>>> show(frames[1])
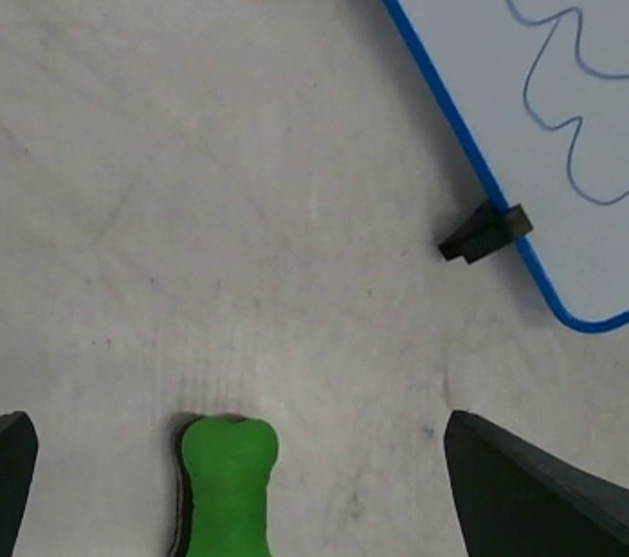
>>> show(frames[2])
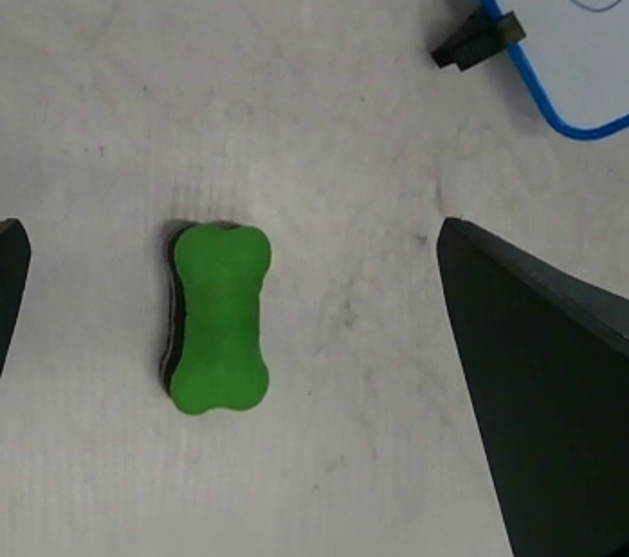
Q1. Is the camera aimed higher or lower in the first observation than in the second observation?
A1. higher

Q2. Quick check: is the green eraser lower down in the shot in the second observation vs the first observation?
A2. no

